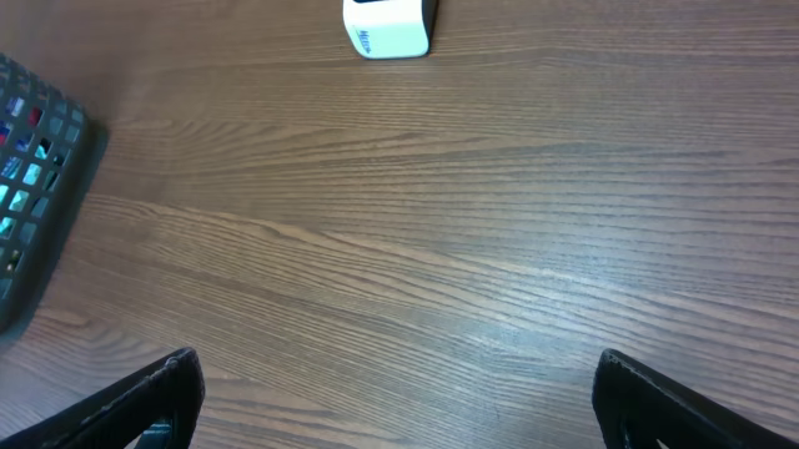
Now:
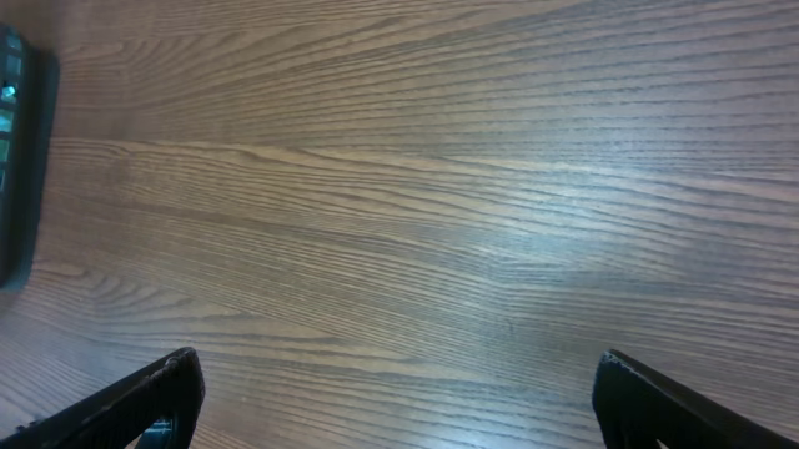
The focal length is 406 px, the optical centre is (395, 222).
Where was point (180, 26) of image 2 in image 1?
[227, 114]
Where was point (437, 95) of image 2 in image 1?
[446, 200]
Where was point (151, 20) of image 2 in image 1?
[202, 106]
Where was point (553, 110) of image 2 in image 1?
[543, 224]
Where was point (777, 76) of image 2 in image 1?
[718, 219]
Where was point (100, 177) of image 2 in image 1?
[124, 234]
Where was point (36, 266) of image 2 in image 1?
[39, 311]
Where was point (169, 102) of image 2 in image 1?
[204, 176]
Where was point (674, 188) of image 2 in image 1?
[642, 301]
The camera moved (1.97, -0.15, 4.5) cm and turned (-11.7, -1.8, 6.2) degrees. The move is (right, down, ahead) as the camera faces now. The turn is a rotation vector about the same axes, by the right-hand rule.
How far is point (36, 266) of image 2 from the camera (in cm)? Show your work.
Same point in image 1: (39, 311)
Lens distortion: small
With the camera's turn undone = (39, 311) rotated by (11.7, 1.8, -6.2) degrees = (78, 261)
Parallax in x = 78 − 36 = 42 px
Pixels from centre = 78 − 395 = -317 px
Depth = (focal length × move right − pixels from centre × move ahead) / parallax = (406 × 1.97 − (-317) × 4.5) / 42 = (799.82 − (-1426.5)) / 42 = 2226.32 / 42 = 53.0 cm
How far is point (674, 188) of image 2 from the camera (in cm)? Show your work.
Same point in image 1: (642, 301)
Lens distortion: small
With the camera's turn undone = (642, 301) rotated by (11.7, 1.8, -6.2) degrees = (659, 190)
Parallax in x = 659 − 674 = -15 px
Pixels from centre = 659 − 395 = 264 px
Depth = (focal length × move right − pixels from centre × move ahead) / parallax = (406 × 1.97 − 264 × 4.5) / (-15) = (799.82 − 1188) / (-15) = -388.18 / (-15) = 25.9 cm
